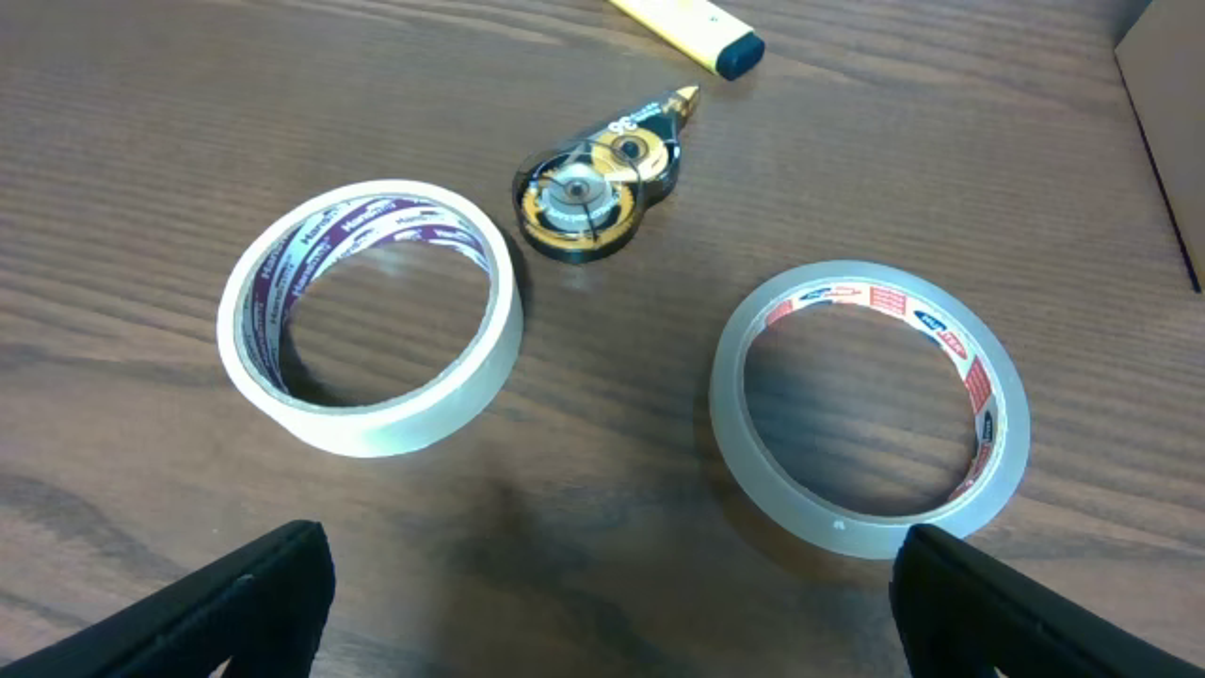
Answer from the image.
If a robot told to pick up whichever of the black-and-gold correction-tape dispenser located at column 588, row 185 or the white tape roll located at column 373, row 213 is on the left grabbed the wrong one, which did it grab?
the black-and-gold correction-tape dispenser
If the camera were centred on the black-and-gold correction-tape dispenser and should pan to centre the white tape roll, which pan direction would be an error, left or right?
right
